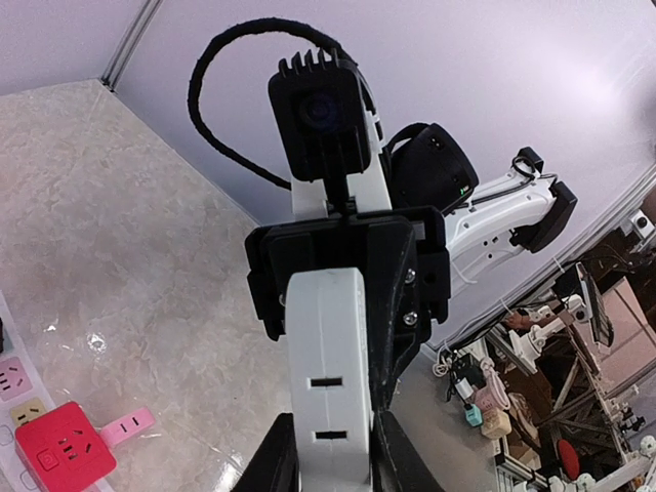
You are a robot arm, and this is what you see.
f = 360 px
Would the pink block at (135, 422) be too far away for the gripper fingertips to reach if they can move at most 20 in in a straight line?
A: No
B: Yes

A

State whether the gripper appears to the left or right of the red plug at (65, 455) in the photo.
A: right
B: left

A

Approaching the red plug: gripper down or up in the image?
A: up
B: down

B

